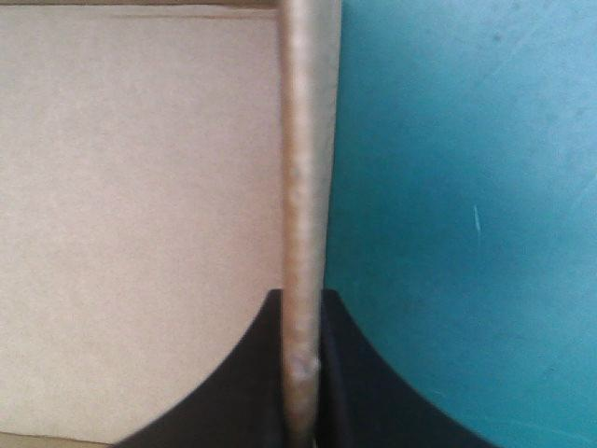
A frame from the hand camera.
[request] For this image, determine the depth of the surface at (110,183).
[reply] 17.0 cm
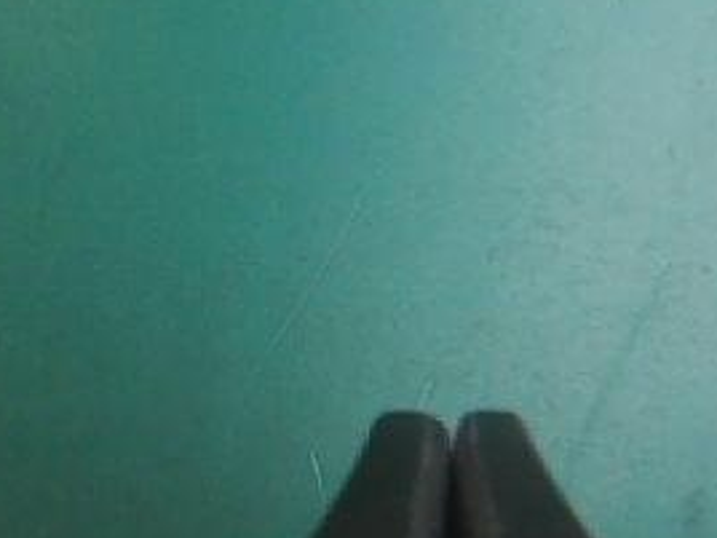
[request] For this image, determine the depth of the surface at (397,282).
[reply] 35.6 cm
